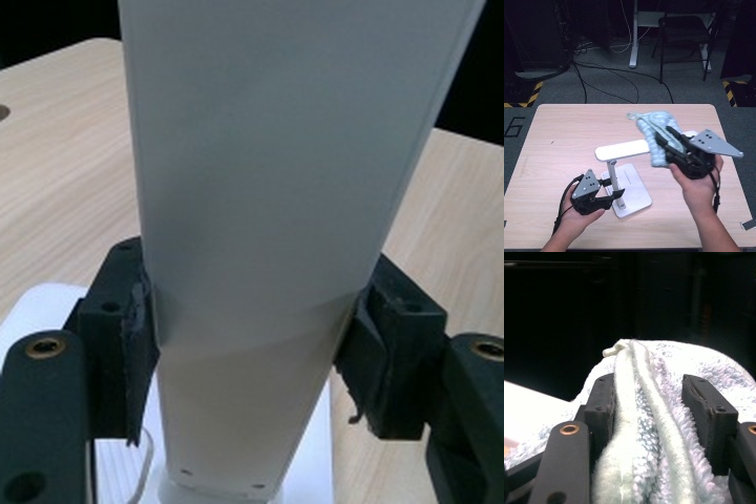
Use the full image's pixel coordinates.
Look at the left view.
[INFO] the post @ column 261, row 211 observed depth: 73 millimetres
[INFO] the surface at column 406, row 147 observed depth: 65 millimetres
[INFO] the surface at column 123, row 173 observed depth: 367 millimetres
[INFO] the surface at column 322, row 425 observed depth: 219 millimetres
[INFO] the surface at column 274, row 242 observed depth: 77 millimetres
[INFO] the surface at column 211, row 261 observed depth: 80 millimetres
